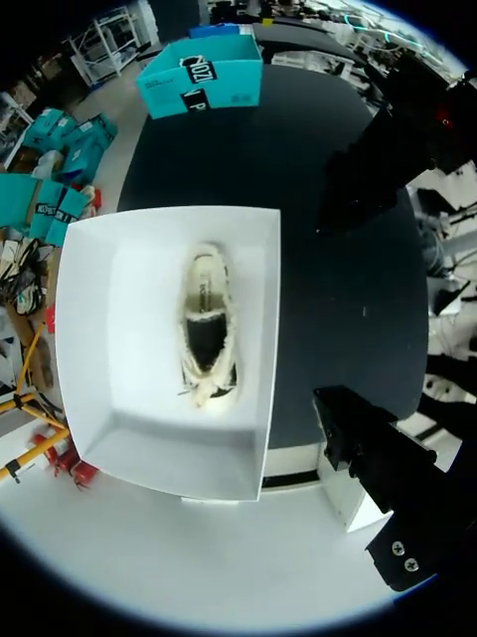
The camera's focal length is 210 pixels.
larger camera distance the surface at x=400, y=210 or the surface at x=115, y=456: surface at x=400, y=210
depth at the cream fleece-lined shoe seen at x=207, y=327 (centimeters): 27.7
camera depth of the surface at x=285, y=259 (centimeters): 34.6
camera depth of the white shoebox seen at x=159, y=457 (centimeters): 28.0
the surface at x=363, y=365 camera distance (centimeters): 34.7
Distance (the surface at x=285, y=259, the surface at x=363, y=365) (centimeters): 24.7
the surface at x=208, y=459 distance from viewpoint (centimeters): 29.8
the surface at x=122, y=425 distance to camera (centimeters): 33.7
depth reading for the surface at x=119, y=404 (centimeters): 33.7
